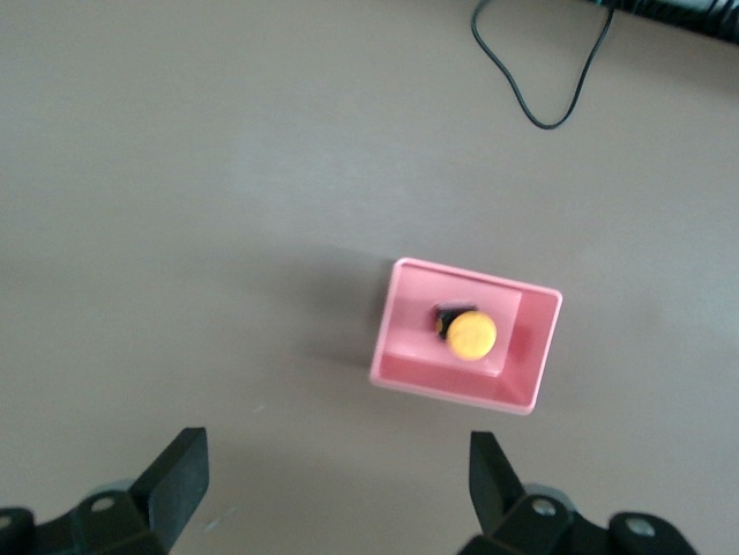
Query: narrower than 7 cm, the yellow cap?
Result: Yes
Query: How much distance separates the camera from the yellow cap?
Result: ~36.3 cm
Query: Using depth, how far is the yellow cap at (x=473, y=332) from the pink box at (x=413, y=363)?
Result: ~9.6 cm
